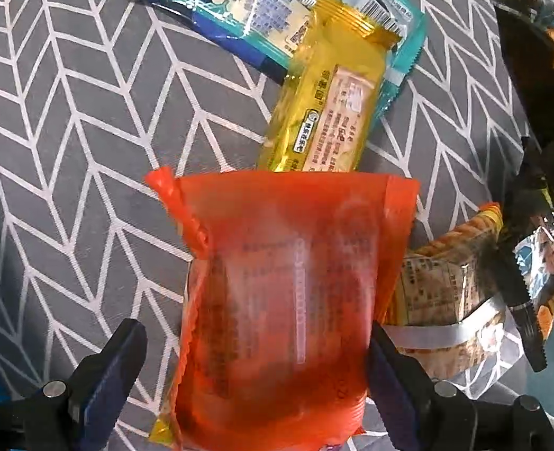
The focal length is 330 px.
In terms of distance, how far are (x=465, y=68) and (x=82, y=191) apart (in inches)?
9.00

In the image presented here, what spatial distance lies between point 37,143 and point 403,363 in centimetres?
17.2

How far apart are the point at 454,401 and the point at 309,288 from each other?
0.052 meters

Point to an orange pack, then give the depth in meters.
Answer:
[283,335], 0.088 meters

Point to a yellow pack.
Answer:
(330, 107)

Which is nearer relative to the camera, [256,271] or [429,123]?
[256,271]

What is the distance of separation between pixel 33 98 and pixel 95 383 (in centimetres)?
13.8

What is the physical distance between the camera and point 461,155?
0.165m

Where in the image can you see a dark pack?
(537,271)

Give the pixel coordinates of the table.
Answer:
(50,133)

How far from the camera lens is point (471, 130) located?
166 millimetres

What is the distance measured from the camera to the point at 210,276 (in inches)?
3.38

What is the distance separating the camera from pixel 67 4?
0.119 metres

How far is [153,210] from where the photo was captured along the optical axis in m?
0.130

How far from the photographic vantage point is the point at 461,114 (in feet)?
0.541

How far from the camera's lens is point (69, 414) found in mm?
57

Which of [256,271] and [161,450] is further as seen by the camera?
[161,450]

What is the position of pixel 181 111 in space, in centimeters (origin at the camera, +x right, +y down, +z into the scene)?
(-4.1, -5.0, 13.1)

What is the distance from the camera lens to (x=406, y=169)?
0.157m

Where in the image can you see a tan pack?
[447, 287]

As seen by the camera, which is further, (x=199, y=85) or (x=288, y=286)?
(x=199, y=85)

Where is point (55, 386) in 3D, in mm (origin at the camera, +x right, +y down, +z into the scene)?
(-57, 42, 62)
